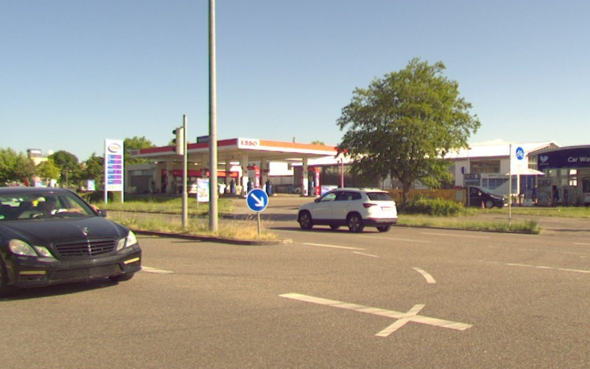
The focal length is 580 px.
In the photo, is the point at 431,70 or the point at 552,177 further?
the point at 552,177

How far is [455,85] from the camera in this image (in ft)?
111

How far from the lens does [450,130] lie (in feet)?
103

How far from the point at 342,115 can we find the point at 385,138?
9.40 ft

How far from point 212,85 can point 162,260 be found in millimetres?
6250

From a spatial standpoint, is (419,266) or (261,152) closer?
(419,266)

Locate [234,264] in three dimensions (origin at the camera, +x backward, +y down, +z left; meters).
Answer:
(-11.44, 1.49, 1.13)

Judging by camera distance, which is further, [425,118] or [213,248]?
[425,118]

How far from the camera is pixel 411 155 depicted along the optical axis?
32.4m

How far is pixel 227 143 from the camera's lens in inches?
2362

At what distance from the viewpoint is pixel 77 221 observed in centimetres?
1006

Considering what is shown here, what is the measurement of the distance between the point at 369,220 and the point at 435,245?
423cm

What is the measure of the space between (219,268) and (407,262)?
3.49m

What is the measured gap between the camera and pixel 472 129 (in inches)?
1261

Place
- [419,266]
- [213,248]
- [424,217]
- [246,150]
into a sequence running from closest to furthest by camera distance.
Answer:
[419,266] < [213,248] < [424,217] < [246,150]

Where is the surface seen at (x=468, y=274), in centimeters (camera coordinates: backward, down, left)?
(-924, 144, -287)

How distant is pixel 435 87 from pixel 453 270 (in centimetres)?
2352

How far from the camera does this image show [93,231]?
31.6ft

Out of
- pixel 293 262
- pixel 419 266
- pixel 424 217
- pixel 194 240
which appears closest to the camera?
pixel 419 266

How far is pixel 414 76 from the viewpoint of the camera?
103 ft

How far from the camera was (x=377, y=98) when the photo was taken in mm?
32385

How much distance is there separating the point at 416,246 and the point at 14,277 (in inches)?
390

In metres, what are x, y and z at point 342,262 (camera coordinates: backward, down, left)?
(-11.05, 1.46, -0.94)
